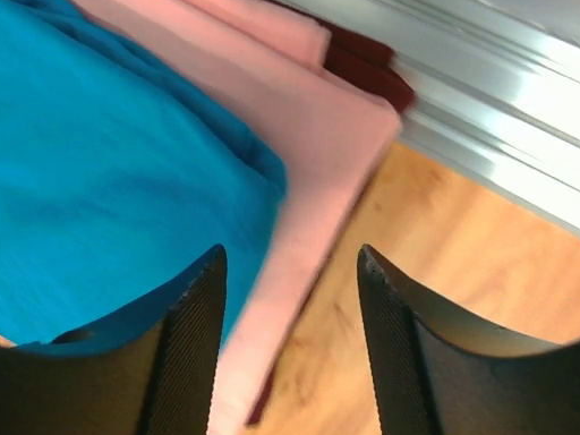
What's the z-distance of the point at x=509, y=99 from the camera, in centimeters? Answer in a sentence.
The depth of the point at x=509, y=99 is 19.0 centimeters.
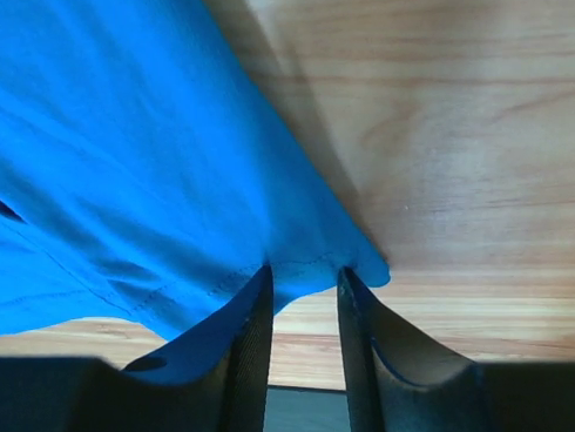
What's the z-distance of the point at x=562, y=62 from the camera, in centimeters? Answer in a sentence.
The depth of the point at x=562, y=62 is 8.1 centimeters.
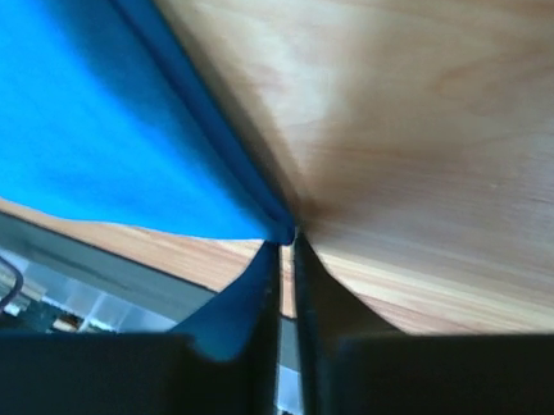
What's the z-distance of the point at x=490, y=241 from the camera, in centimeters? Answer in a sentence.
The depth of the point at x=490, y=241 is 10.4 centimeters.
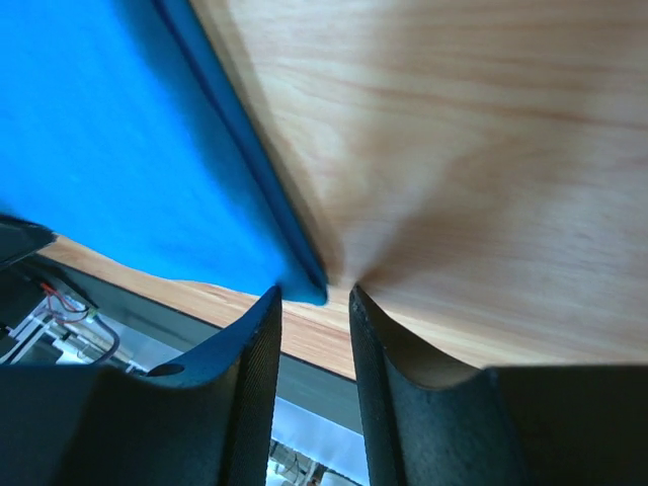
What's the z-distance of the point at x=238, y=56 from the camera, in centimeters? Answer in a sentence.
The depth of the point at x=238, y=56 is 8.7 centimeters.
